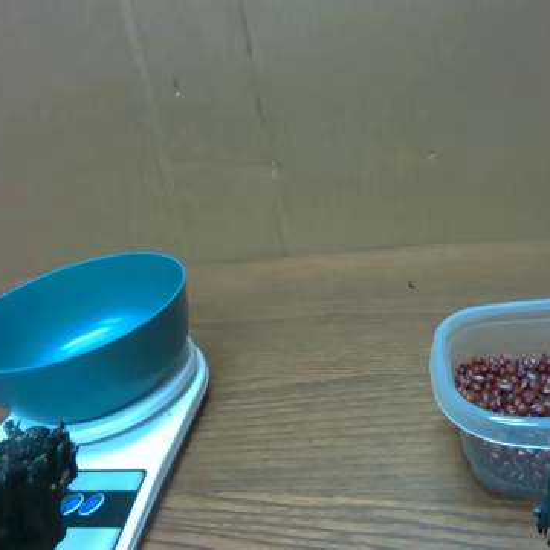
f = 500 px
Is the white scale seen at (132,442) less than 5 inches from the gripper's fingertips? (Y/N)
N.
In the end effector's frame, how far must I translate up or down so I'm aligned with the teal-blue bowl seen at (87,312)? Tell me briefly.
Move the gripper 5.6 inches down.
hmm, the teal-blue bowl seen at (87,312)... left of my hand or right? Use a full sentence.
For alignment with the teal-blue bowl seen at (87,312), the direction of travel is left.
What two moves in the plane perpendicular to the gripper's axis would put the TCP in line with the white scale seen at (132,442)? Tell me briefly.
Move 5.1 inches left and 7.0 inches down.
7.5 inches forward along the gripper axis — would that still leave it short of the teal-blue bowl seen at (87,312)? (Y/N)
Y.
